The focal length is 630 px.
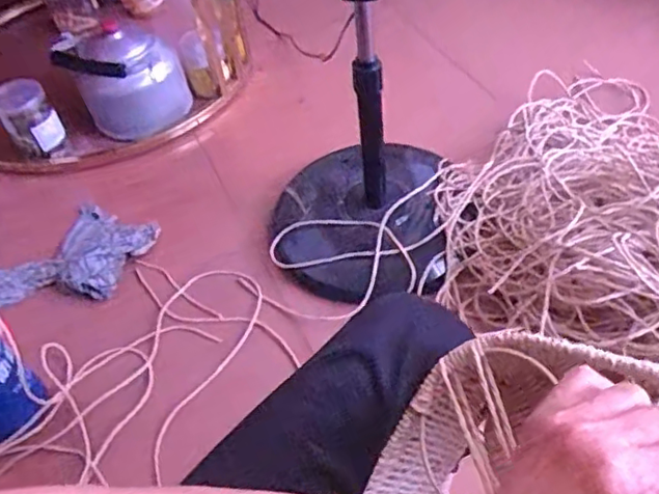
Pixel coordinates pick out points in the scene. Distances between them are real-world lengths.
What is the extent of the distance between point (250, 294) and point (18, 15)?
3.367ft

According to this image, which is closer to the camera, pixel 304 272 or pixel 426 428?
pixel 426 428

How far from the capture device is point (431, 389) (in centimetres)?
43.0

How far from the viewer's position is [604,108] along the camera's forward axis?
4.008ft

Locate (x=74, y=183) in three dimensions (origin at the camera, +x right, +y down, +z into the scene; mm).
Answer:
(-488, -122, 1225)

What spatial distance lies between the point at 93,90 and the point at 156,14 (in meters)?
0.490

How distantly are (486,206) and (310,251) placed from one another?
0.297 m

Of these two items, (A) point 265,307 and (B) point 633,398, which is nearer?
(B) point 633,398

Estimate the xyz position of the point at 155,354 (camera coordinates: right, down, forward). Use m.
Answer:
(-0.267, 0.165, 0.976)

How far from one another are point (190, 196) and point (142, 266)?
187mm

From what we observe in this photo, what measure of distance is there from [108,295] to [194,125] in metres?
0.413

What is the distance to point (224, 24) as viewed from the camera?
1353 millimetres

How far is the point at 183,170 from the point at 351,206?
336 millimetres

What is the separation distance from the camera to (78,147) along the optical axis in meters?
1.229

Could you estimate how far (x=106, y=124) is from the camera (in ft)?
4.167

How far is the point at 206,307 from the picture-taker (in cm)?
102.1

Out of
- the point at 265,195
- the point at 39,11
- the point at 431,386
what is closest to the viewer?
the point at 431,386

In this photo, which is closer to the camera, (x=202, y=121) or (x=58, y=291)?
(x=58, y=291)

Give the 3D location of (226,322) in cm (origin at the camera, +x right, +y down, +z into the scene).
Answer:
(-16.3, 12.0, 100.5)

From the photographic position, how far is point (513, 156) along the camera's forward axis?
1.079 meters

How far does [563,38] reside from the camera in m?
1.814

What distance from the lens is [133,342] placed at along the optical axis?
99.0cm

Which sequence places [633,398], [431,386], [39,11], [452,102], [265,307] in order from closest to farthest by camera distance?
1. [633,398]
2. [431,386]
3. [265,307]
4. [39,11]
5. [452,102]
